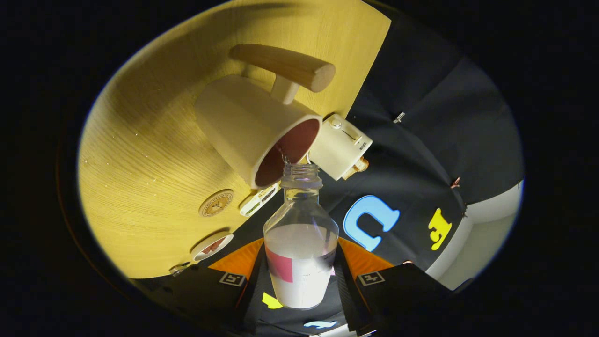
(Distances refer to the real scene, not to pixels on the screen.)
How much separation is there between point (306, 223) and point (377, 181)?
0.840 m

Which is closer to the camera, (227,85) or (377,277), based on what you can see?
(377,277)

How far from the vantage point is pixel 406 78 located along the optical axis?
59.6 centimetres

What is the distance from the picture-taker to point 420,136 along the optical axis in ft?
2.895

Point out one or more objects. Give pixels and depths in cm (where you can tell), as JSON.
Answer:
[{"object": "cup", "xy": [255, 133], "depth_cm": 7.6}, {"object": "round coaster", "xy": [216, 203], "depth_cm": 25.8}, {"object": "wooden bar handle", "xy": [285, 66]}, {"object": "bottle", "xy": [301, 243], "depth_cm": 9.4}, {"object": "wooden bench", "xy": [140, 154]}]

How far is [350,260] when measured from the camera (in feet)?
0.301

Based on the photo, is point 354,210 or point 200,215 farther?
point 354,210

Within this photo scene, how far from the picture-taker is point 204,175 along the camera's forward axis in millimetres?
191

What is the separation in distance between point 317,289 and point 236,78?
22.4 centimetres

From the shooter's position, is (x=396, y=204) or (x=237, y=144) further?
(x=396, y=204)

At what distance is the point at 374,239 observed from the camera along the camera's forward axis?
27.78 inches

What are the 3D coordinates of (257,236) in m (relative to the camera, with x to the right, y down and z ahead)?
(-0.225, 0.346, 0.666)

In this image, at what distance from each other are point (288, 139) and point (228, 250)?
0.778m

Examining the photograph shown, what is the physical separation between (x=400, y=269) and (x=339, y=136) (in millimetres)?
424

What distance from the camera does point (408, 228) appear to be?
2.414 feet

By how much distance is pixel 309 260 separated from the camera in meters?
0.091

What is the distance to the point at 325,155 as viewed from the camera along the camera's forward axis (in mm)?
495

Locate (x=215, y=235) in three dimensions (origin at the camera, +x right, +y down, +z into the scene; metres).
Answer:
(-0.252, 0.198, 0.353)
